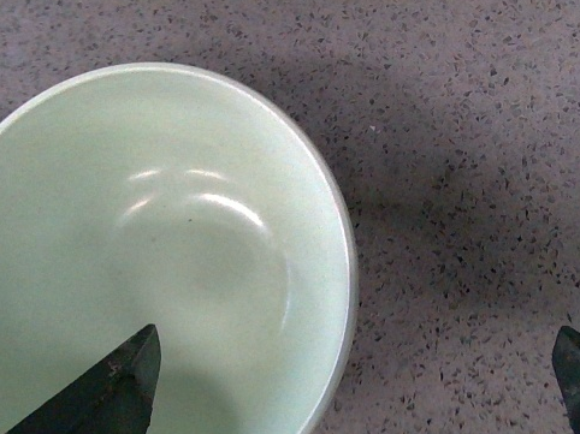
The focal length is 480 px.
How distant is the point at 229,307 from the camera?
184 millimetres

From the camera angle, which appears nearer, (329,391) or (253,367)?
(329,391)

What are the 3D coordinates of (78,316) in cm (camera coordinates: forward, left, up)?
(18.2, 8.0, -3.8)

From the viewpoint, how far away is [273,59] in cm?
20.1

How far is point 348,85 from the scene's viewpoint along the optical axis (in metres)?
0.194

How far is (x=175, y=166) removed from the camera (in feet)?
0.587

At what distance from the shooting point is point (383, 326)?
0.573 feet

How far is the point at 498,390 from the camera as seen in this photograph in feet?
0.536

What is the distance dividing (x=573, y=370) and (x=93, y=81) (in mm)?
145

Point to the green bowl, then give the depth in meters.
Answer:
(136,272), 0.191 meters

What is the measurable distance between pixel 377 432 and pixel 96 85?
14.9 cm

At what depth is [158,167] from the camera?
0.589 feet

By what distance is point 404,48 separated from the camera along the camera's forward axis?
192 mm

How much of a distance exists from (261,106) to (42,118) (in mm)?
71

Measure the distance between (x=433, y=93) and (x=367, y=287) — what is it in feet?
0.264

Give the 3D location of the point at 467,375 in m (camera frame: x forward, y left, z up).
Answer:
(0.166, -0.063, -0.057)

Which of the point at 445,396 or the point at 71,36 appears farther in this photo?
the point at 71,36
